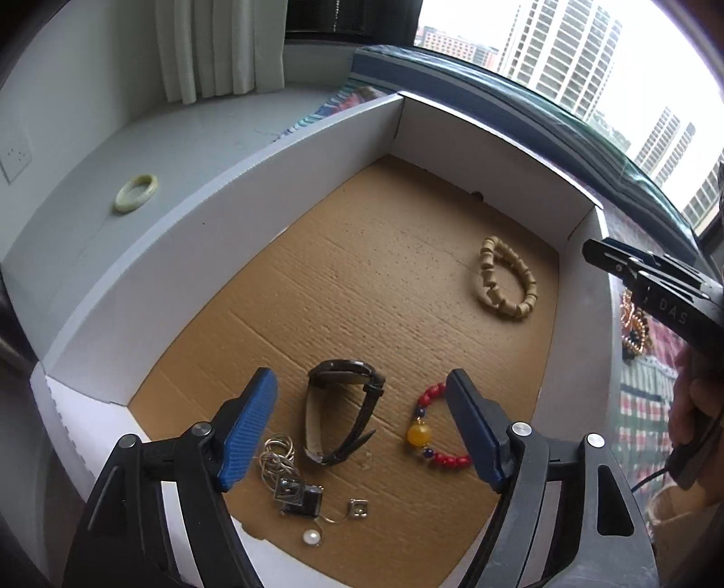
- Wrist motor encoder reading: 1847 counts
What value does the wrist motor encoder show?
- 1847 counts
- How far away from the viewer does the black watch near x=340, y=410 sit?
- Around 18.9 cm.
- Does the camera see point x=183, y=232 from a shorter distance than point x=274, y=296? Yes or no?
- yes
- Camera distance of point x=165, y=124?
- That's 41.4 cm.
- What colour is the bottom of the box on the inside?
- Brown
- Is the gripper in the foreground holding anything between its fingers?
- No, its fingers are open and nothing is held between them.
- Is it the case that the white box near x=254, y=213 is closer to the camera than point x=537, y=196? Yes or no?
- yes
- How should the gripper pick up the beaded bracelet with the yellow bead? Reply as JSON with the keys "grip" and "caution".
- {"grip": "Close the fingers gently across one section of the beads", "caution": "Lift slowly and avoid pulling hard, so the string does not snap"}
